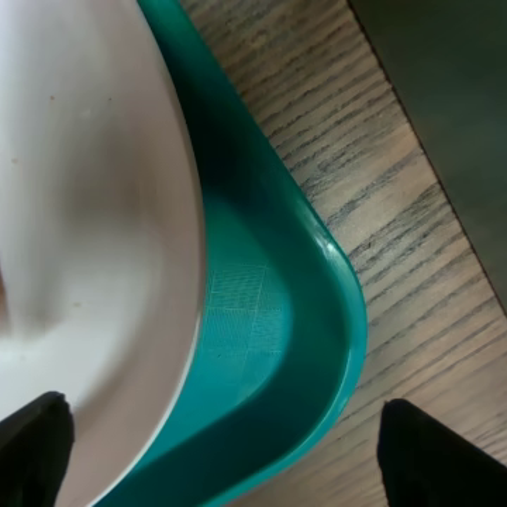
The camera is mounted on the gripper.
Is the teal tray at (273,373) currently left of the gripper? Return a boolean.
false
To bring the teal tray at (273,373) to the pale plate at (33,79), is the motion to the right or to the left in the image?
left
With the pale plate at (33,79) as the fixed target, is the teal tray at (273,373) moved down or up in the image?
up
